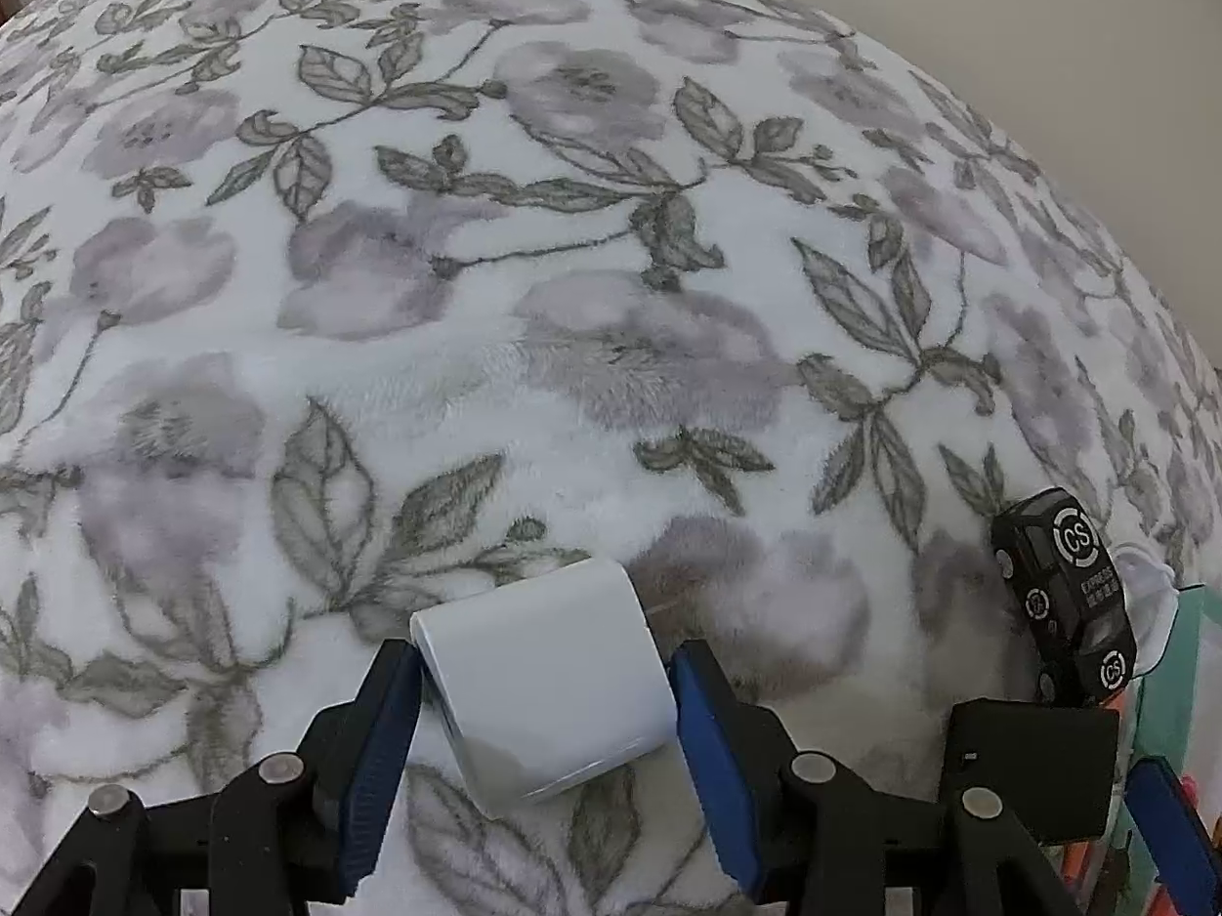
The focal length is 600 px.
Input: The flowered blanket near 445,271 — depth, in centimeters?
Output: 15.8 centimeters from the camera.
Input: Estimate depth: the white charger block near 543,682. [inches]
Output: I'd say 4.2 inches.
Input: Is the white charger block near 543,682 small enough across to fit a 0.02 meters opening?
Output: no
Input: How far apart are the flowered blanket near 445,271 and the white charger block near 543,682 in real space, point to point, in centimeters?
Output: About 11.3 centimeters.
